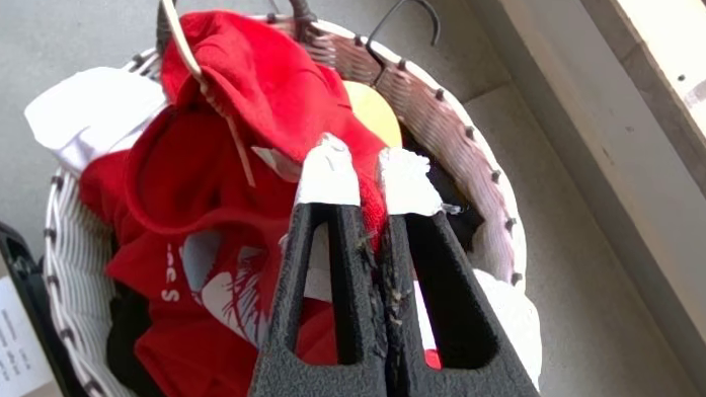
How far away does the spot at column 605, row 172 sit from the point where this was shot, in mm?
Close to 787 mm.
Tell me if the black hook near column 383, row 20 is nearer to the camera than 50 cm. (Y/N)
N
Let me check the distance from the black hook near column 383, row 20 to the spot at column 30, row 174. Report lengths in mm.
Around 515 mm, point to point.
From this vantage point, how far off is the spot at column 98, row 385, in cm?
Looks like 46.6 cm.
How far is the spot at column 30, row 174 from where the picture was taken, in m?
Close to 0.833 m.
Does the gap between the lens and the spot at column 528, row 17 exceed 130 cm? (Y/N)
N
